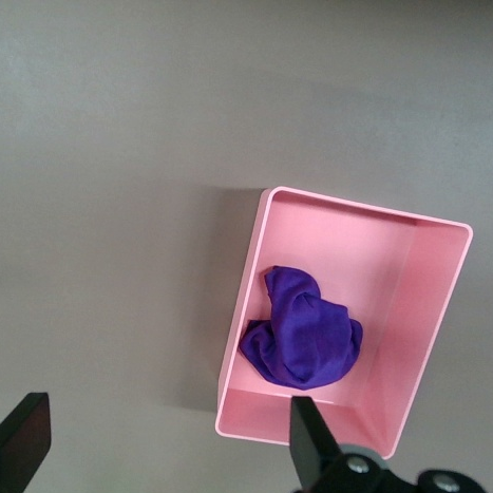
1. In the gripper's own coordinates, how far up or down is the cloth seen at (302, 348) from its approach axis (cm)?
10.6 down
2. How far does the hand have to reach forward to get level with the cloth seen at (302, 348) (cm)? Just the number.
36.0
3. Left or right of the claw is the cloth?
right
